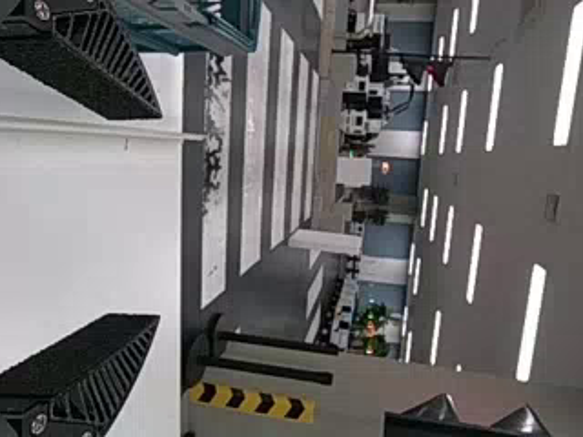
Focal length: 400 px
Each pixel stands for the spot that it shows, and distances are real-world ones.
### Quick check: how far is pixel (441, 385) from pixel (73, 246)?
About 2.84 metres.

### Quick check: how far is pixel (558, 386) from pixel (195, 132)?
About 2.97 metres.

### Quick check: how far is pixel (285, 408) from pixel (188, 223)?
About 1.26 metres.

